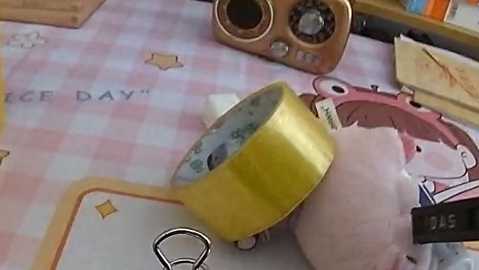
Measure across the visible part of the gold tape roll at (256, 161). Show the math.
Physical size ≈ 8.3 cm
Edge pixels: (200, 219), (308, 111)
Size in the image = √((308 - 200)² + (219 - 111)²) = 153 px
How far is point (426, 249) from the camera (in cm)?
25.7
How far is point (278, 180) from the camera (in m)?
0.251
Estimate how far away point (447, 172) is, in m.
0.397
